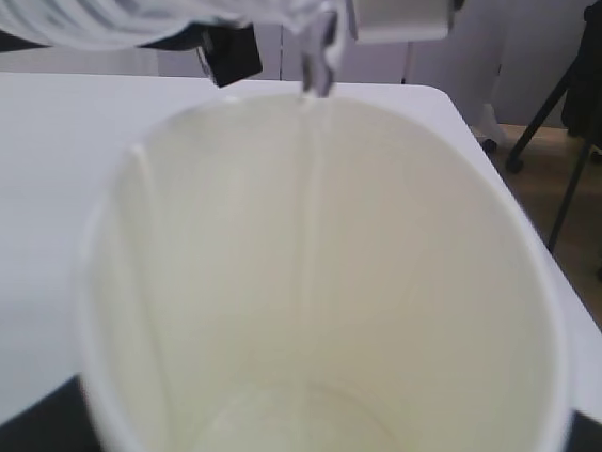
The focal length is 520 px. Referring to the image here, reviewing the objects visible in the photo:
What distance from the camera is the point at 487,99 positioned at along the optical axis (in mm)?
2151

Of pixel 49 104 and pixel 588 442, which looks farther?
pixel 49 104

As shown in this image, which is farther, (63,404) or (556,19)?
(556,19)

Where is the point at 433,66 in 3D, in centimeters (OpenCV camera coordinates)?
(50.4, -60.4, 198.8)

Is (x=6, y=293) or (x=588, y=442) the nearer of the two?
(x=588, y=442)

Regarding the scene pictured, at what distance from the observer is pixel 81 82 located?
0.549 metres

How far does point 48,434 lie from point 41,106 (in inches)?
19.67

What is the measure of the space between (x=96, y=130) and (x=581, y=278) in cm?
155.9

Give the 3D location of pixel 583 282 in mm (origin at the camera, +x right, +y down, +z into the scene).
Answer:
(834, 165, 1601)

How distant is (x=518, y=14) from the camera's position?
195.4cm

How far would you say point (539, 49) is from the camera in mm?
2061

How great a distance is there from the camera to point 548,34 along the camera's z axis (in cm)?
202.5

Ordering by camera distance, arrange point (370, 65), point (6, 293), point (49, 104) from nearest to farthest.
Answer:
point (6, 293) → point (49, 104) → point (370, 65)

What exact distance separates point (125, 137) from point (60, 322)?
216mm

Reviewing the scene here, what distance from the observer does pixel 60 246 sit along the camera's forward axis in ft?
1.096

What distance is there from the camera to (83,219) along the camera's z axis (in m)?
0.357

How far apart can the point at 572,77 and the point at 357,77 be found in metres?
0.687

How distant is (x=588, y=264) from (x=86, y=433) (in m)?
1.843

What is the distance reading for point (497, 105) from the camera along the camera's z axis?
2183 millimetres

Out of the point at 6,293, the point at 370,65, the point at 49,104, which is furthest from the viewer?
the point at 370,65

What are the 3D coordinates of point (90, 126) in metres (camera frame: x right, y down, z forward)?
(-0.191, -0.090, 0.470)

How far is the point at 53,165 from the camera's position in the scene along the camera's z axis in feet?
1.355

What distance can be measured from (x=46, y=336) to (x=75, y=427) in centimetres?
23.0
